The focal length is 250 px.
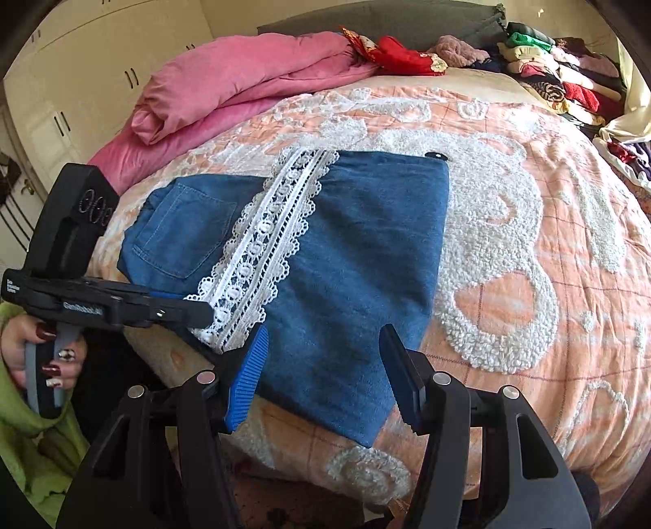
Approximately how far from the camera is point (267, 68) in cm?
52.9

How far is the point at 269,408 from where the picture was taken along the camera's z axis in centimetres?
15.1

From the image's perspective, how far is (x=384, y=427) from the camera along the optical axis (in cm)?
12.3

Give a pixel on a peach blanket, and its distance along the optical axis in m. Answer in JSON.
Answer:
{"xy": [529, 244], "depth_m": 0.154}

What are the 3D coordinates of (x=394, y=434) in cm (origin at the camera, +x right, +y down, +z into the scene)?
(4.2, 9.8, 11.9)

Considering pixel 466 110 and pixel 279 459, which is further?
pixel 466 110

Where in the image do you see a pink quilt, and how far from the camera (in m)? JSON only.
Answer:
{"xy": [244, 81], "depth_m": 0.503}

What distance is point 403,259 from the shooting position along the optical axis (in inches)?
6.41

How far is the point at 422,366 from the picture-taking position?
8.3 centimetres

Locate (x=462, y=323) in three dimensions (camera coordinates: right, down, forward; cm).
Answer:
(8.8, 3.5, 13.8)

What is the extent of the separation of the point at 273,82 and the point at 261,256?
70.4 centimetres

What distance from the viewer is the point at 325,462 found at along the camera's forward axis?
132mm

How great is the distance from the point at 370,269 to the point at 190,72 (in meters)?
0.652

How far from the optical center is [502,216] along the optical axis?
0.577 ft

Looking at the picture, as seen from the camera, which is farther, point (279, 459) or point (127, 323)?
point (279, 459)

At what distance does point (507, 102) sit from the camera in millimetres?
436

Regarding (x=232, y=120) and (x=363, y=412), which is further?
(x=232, y=120)

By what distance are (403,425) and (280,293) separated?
11.9 cm

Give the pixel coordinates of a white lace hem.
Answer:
(269, 240)

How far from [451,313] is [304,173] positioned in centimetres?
16.7
